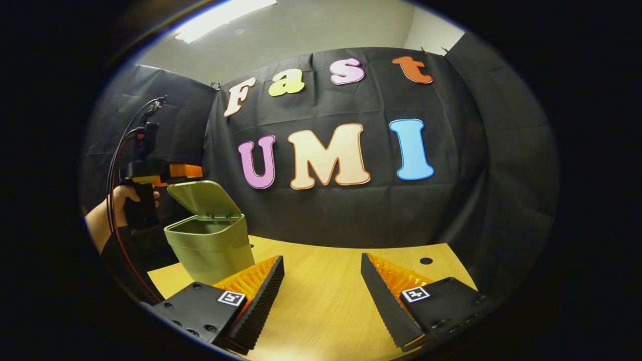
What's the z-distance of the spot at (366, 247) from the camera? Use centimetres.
approximately 66.2cm
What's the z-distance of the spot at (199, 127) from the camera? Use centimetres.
approximately 91.6cm
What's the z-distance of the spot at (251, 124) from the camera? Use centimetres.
approximately 85.8cm
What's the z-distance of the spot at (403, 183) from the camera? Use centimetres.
approximately 60.6cm
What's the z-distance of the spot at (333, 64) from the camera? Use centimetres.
approximately 70.8cm
